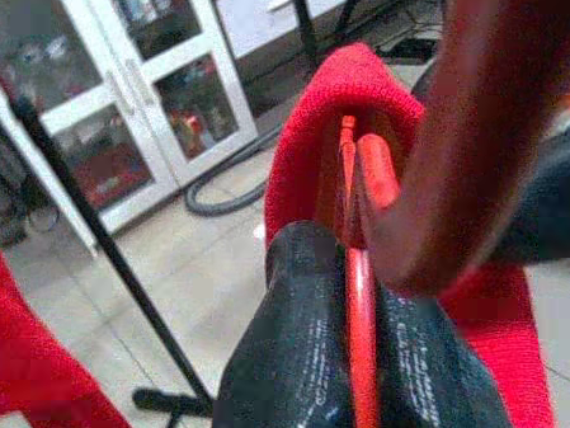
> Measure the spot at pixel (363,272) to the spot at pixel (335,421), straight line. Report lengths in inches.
0.8 in.
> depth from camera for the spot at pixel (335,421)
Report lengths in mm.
57 mm.
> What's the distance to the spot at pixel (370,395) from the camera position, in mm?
62 mm.
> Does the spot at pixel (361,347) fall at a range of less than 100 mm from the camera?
Yes.
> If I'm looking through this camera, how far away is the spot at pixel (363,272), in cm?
7.0 cm.
